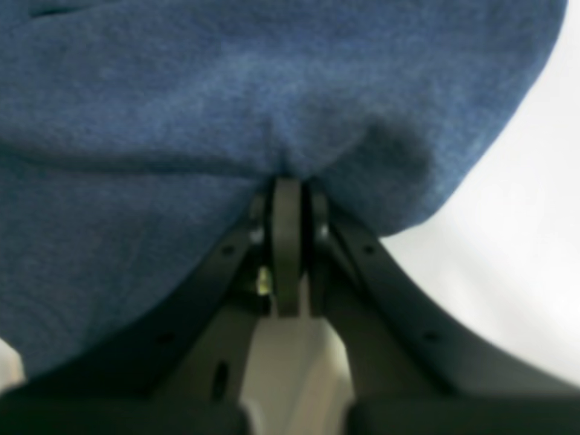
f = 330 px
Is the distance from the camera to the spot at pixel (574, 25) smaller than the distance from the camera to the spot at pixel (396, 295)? Nope
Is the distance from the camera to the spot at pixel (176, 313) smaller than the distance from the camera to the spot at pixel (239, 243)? Yep
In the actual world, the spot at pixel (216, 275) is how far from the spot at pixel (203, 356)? ~0.019 m
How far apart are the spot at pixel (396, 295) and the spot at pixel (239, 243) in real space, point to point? ~0.041 m
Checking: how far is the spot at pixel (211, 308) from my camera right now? ~0.066 m
